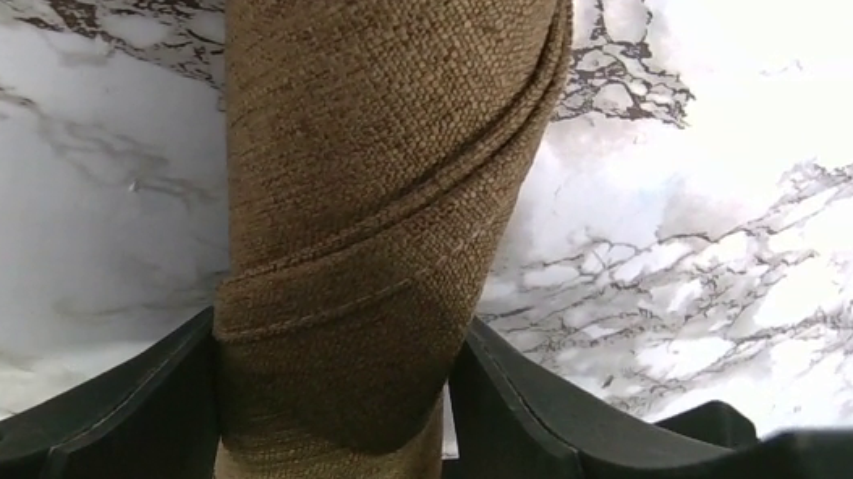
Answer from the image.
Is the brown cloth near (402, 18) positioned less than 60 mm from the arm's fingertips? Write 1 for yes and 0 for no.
0
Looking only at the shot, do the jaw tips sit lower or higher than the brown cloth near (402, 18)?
lower
